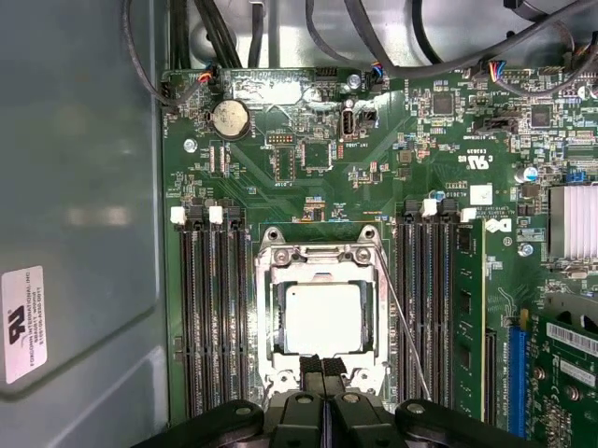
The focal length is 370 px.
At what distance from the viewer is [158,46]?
211 mm

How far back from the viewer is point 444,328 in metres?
0.214

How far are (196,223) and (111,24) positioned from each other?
0.099 meters

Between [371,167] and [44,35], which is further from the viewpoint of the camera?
[371,167]

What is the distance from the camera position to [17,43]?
10.3cm

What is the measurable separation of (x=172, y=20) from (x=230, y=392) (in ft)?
0.743

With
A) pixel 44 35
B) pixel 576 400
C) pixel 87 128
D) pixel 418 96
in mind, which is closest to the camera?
pixel 44 35

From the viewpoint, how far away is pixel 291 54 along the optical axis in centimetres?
22.5

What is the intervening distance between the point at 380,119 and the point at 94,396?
0.194 m

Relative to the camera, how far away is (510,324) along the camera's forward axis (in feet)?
0.715

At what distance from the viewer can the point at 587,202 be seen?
0.677 ft

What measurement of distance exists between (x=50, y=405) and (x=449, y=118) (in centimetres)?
22.8

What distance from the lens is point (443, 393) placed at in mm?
216

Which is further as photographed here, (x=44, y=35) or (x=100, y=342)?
(x=100, y=342)

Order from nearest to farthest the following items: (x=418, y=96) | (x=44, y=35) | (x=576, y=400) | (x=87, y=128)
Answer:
(x=44, y=35), (x=87, y=128), (x=576, y=400), (x=418, y=96)

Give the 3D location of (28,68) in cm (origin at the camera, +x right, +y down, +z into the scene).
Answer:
(-8.0, -4.7, 10.7)

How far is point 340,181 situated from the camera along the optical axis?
0.214m

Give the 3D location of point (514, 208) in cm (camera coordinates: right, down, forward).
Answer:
(12.7, -1.2, 21.6)

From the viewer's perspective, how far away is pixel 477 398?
0.189 metres

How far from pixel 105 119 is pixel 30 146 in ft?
0.162

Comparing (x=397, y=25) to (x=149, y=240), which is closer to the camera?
(x=149, y=240)

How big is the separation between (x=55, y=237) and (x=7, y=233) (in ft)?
0.068

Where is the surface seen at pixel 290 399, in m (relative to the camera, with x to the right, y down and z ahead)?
(-0.003, 0.052, 0.111)
